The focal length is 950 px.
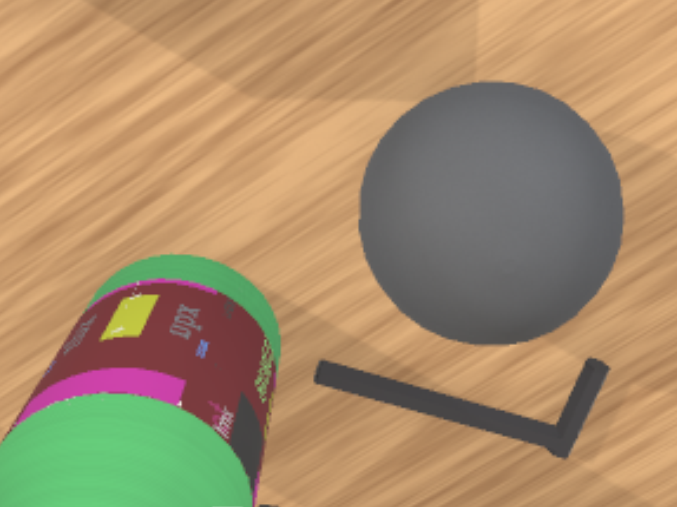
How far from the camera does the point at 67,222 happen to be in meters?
0.236

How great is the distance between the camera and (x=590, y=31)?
0.701ft

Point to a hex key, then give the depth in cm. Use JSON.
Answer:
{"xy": [472, 411], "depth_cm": 24.7}

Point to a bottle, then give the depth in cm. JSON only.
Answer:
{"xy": [109, 470], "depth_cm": 16.3}

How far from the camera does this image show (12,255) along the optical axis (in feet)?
0.785

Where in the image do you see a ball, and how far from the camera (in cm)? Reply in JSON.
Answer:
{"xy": [491, 213], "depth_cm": 17.4}

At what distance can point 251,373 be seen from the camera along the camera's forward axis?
0.684 ft
